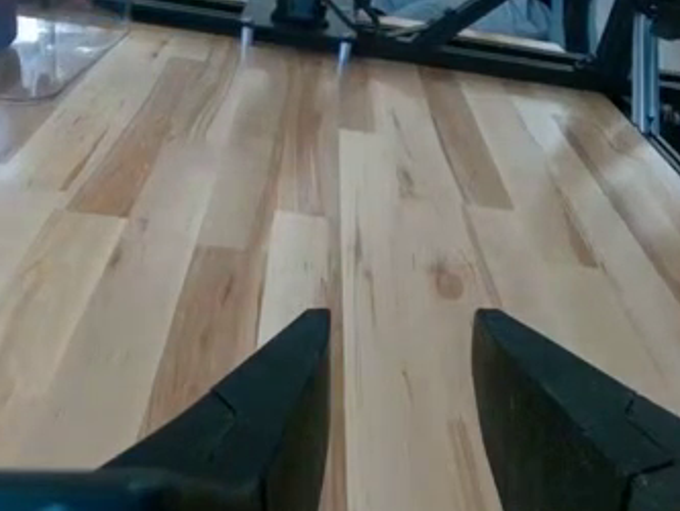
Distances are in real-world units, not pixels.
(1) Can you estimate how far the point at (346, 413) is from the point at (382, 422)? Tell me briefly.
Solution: roughly 1.7 cm
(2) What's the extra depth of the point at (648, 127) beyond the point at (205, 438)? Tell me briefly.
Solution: Roughly 62.3 cm farther from the camera.
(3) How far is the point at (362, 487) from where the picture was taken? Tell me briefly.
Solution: Looks like 27.9 cm.
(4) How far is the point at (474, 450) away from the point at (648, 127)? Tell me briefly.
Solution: I'd say 51.7 cm.
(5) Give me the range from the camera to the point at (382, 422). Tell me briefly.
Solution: Looks like 30.9 cm.
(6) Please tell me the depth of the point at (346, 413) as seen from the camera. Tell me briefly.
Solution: 31.1 cm or so.
